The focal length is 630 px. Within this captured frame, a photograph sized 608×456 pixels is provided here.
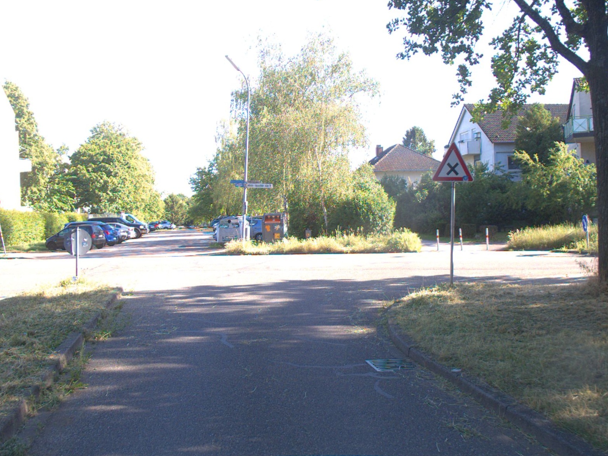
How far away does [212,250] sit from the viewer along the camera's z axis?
34130 mm

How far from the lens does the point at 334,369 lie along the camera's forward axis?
6.78m

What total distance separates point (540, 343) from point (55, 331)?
6036mm

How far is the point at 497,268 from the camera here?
58.2 ft

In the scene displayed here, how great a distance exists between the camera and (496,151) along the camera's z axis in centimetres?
5103

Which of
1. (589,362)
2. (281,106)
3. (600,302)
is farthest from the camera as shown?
(281,106)

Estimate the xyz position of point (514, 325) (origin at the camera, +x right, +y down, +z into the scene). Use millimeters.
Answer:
(2644, 1165, 7862)

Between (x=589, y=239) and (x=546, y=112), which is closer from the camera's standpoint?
(x=589, y=239)

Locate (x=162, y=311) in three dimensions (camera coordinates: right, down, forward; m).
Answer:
(-2.52, 1.41, 11.17)

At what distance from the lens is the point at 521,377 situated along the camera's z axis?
224 inches

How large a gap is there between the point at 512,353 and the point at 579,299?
3644 millimetres

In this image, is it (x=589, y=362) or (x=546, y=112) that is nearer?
(x=589, y=362)

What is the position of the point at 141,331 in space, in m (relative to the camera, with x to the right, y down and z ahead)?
(-2.39, 1.45, 9.25)

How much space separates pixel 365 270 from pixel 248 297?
237 inches

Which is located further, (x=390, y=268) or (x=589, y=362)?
(x=390, y=268)

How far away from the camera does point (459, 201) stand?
37118 millimetres

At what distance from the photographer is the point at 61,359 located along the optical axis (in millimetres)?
6779

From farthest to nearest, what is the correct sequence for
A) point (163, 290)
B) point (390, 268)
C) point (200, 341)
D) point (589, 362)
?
point (390, 268)
point (163, 290)
point (200, 341)
point (589, 362)

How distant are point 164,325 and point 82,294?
145 inches

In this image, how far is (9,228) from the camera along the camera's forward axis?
142 feet

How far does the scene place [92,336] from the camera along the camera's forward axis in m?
8.20

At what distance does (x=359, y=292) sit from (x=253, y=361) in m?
6.55

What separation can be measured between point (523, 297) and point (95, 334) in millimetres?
6576
